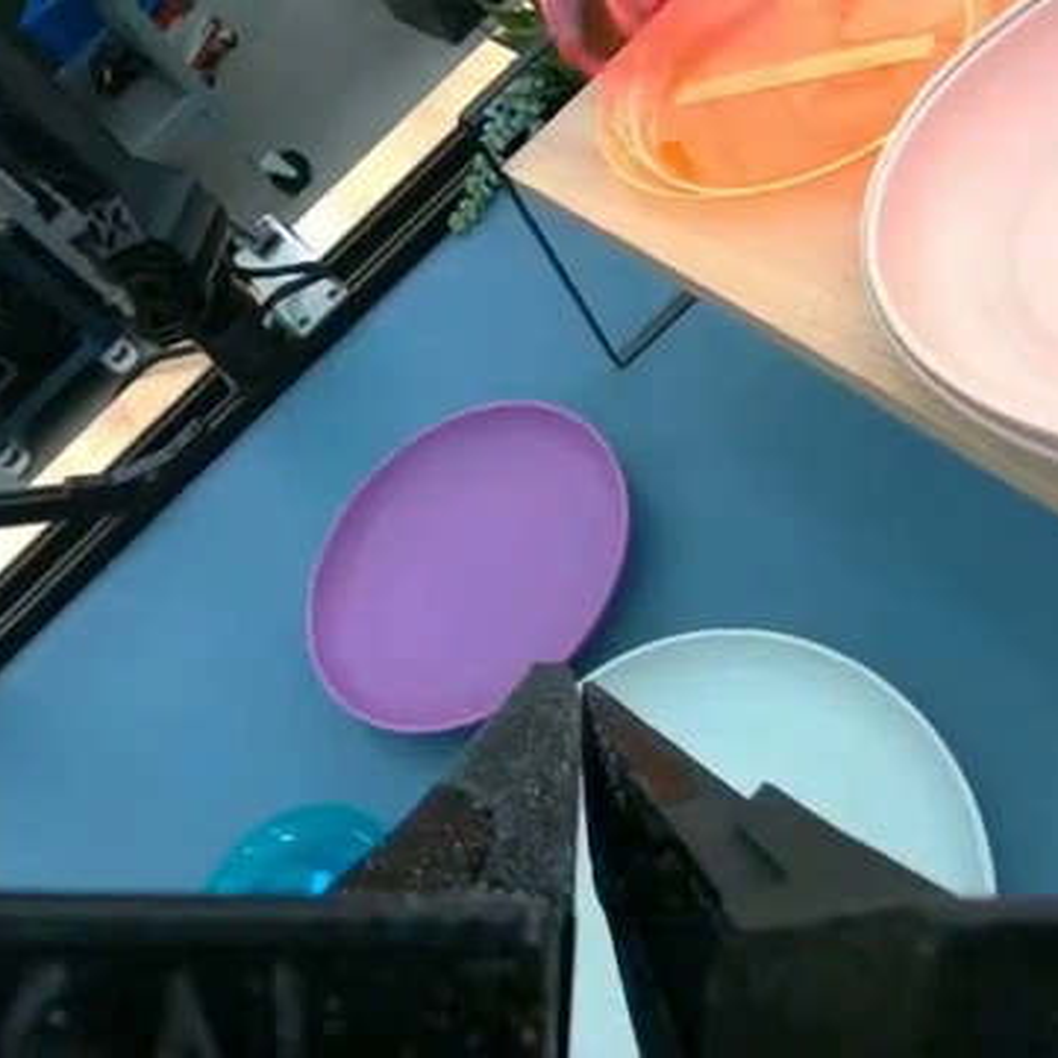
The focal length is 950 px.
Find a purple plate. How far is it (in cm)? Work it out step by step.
Pixel: (474, 553)
Opposite edges: (318, 669), (616, 460)
Size in the image = sqrt((616 - 318)^2 + (669 - 460)^2) = 364 px
Actual size: about 19.4 cm
Distance from the camera = focal length * actual size / size in the image = 950 * 19.4 / 364 = 50.6 cm
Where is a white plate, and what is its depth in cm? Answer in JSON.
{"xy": [789, 718], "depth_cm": 38.8}
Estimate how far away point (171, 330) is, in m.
0.658
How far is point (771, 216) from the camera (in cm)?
33.6
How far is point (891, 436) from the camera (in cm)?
43.5
